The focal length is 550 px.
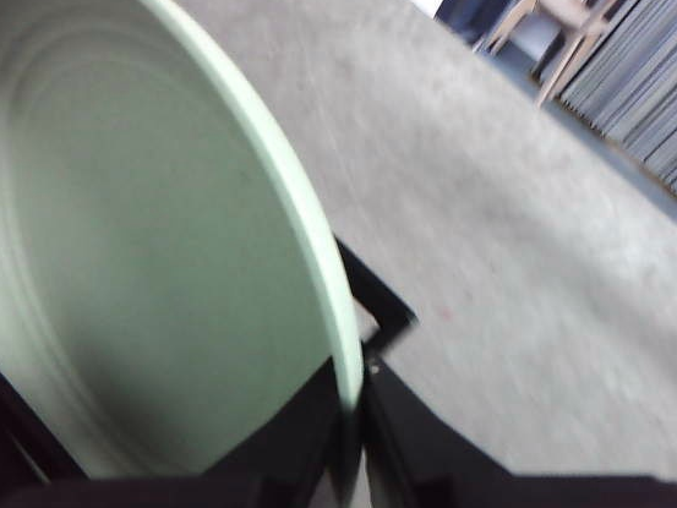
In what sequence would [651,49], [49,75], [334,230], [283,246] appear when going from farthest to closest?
[651,49] → [334,230] → [49,75] → [283,246]

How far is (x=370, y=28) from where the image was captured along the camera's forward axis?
66.9 centimetres

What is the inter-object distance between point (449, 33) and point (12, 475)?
2.445 feet

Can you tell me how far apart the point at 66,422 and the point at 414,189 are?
0.363m

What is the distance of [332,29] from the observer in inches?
24.44

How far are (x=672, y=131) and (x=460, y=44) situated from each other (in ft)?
7.453

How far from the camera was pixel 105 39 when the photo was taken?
14.0 cm

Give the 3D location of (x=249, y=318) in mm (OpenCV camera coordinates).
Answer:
(-23, 17, 145)

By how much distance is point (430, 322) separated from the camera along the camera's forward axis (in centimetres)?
39.8

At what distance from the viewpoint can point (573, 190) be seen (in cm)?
64.1

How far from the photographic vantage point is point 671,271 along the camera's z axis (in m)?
0.621

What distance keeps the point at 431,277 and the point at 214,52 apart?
1.137ft

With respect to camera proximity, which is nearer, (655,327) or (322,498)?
(322,498)

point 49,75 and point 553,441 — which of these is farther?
point 553,441

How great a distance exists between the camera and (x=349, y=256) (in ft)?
0.939

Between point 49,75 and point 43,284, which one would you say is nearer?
point 49,75

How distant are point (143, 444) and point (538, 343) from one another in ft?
1.098

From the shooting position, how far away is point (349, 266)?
0.937ft

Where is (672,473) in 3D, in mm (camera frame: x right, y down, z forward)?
(250, 164, 410)

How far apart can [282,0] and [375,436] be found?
0.599 metres

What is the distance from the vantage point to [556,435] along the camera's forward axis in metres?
0.381

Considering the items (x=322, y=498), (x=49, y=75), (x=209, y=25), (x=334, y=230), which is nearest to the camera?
(x=322, y=498)

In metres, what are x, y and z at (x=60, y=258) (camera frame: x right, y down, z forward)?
(-0.090, 0.002, 0.184)
